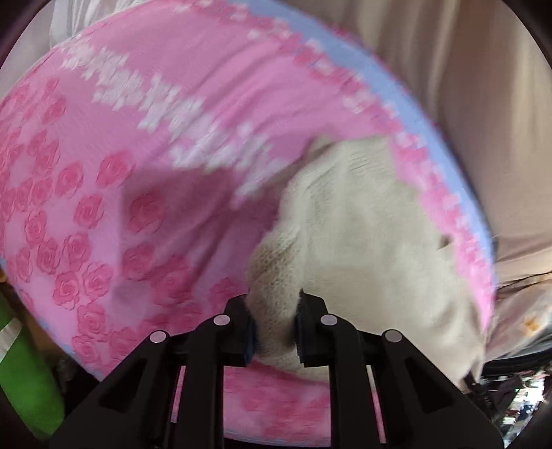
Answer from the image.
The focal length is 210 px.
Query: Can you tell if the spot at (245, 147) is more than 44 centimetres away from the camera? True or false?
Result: false
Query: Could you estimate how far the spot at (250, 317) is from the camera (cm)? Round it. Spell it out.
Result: nine centimetres
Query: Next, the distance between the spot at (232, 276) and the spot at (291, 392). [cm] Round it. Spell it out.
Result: twelve centimetres
